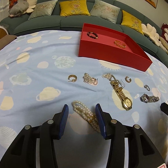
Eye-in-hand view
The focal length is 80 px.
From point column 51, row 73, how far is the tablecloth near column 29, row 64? My estimate is 0.076 m.
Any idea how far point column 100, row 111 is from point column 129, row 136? Just about 0.049 m.
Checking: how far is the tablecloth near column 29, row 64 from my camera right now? Depth: 0.168 m.
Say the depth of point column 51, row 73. 0.160 m.
